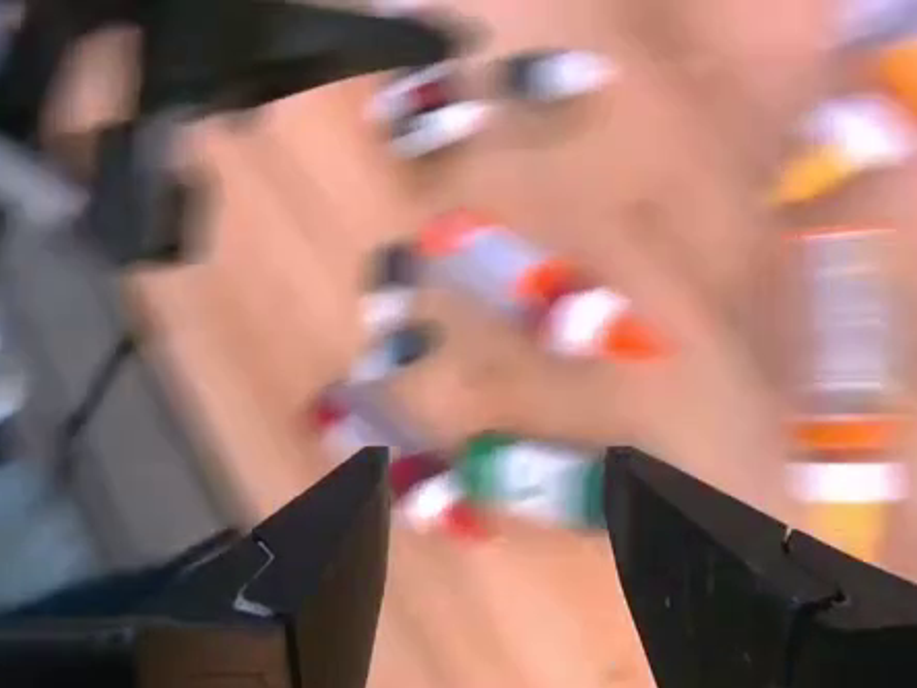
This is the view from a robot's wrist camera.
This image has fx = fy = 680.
Prompt: If something were placed exactly halfway between the green bottle at (529, 478) and the yellow-orange bottle at (847, 474), would it appear to the right of the green bottle at (529, 478)?
Response: yes

Prompt: If a card slides sideways across the lens and the green bottle at (529, 478) is still visible after the yellow-orange bottle at (847, 474) is hidden, which side did the card come from, right or left?
Response: right

